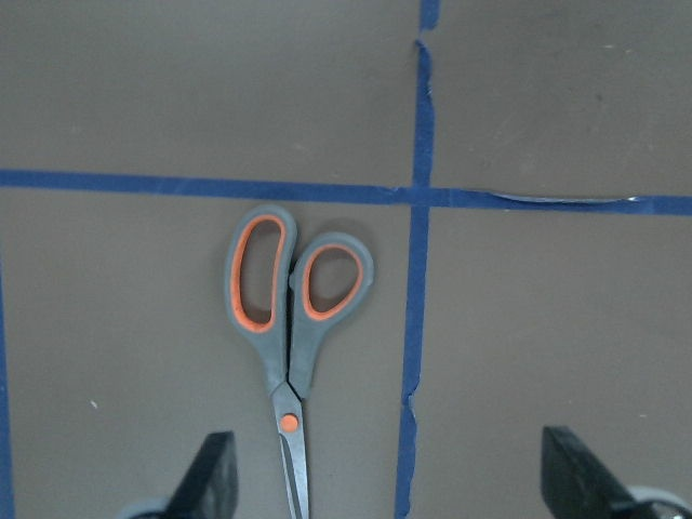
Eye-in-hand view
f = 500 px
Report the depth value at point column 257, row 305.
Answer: 27.6 centimeters
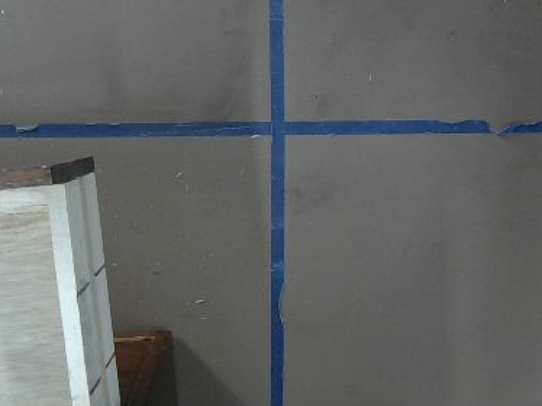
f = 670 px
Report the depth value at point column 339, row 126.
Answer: 48.8 centimeters
